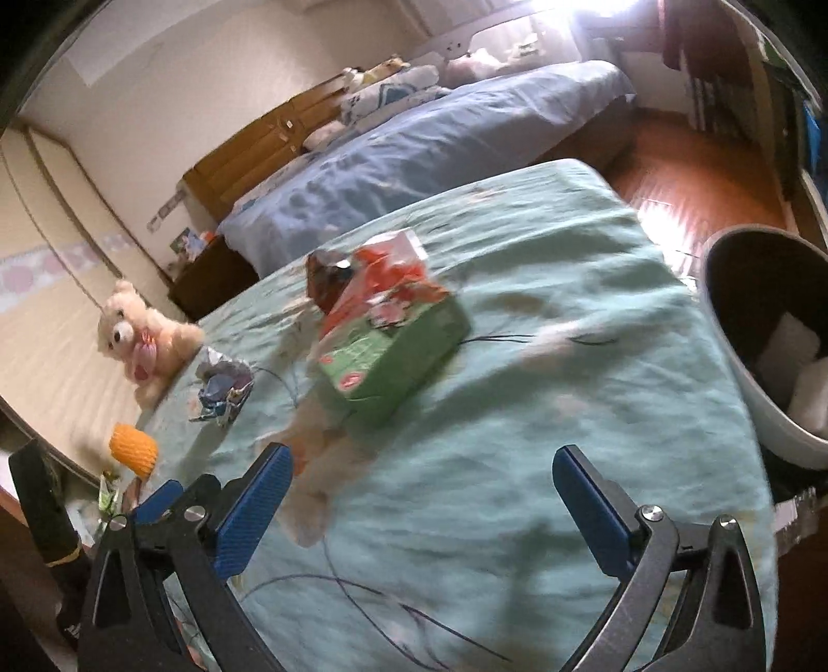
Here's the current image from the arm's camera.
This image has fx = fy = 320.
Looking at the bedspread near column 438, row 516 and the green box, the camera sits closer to the bedspread.
